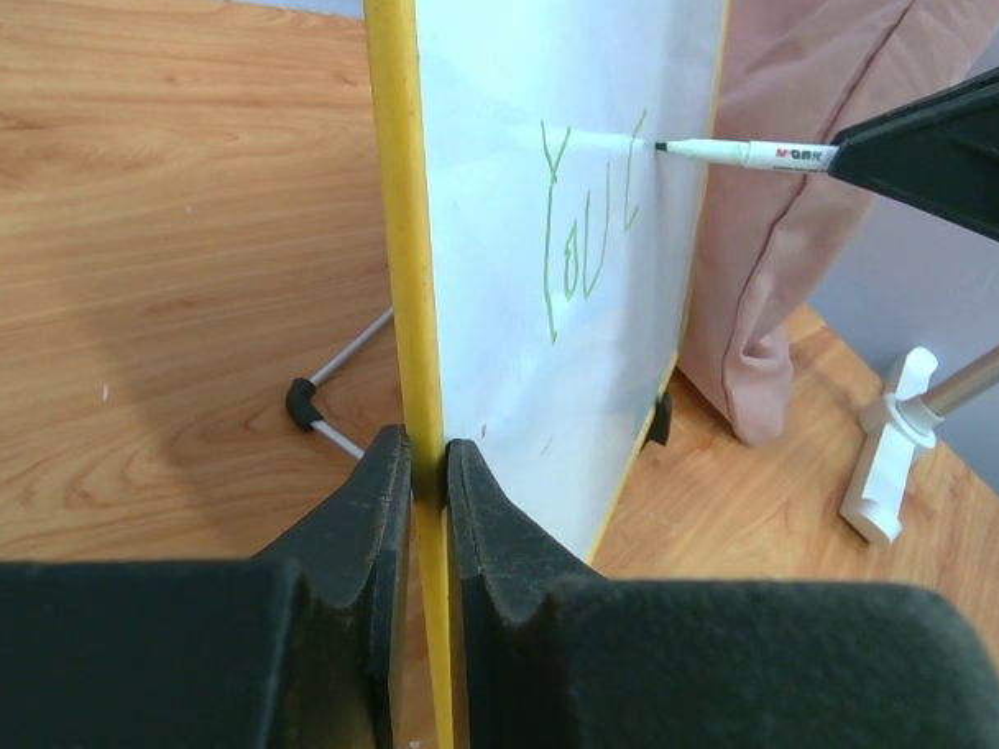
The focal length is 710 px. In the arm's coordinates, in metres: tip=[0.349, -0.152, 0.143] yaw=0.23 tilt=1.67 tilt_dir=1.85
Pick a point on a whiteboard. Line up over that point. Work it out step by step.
Whiteboard: pixel (567, 46)
Where the gripper would land: (429, 450)
Gap right in the picture ≈ 0.003 m
Gap up in the picture ≈ 0.072 m
Picture right, in the arm's axes = (cos(yaw), sin(yaw)) = (cos(0.23), sin(0.23)) = (0.974, 0.228)
Picture up, in the arm's axes = (-sin(yaw), cos(yaw)) = (-0.228, 0.974)
Move = gap right · picture right + gap up · picture up = 0.003 · (0.974, 0.228) + 0.072 · (-0.228, 0.974) = (-0.013, 0.071) m
Goal = tip + move = (0.349, -0.152) + (-0.013, 0.071) = (0.336, -0.081) m
Distance to move = √((-0.013)² + 0.071²) = 0.072 m
Lined up to begin with (within 0.02 m)? 0.072 ≥ 0.02, so no
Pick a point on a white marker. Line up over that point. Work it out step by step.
White marker: pixel (781, 156)
Where the gripper would land: (429, 450)
Gap right in the picture ≈ 0.118 m
Gap up in the picture ≈ 0.148 m
Picture right, in the arm's axes = (cos(yaw), sin(yaw)) = (cos(0.23), sin(0.23)) = (0.974, 0.228)
Picture up, in the arm's axes = (-sin(yaw), cos(yaw)) = (-0.228, 0.974)
Move = gap right · picture right + gap up · picture up = 0.118 · (0.974, 0.228) + 0.148 · (-0.228, 0.974) = (0.081, 0.171) m
Goal = tip + move = (0.349, -0.152) + (0.081, 0.171) = (0.430, 0.019) m
Distance to move = √(0.081² + 0.171²) = 0.189 m
Lined up to begin with (within 0.02 m)? 0.189 ≥ 0.02, so no
